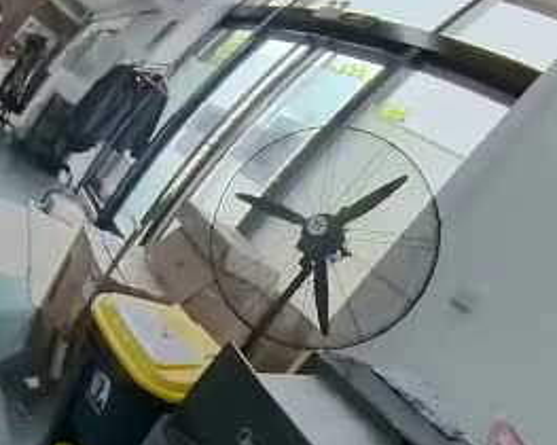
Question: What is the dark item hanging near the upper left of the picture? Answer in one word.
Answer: Clothing

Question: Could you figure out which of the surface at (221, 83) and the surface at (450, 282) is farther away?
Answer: the surface at (221, 83)

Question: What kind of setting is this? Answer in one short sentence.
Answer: It is a cluttered indoor room with large glass panes along one side.

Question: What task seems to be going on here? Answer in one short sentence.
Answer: No clear task can be made out from this view.

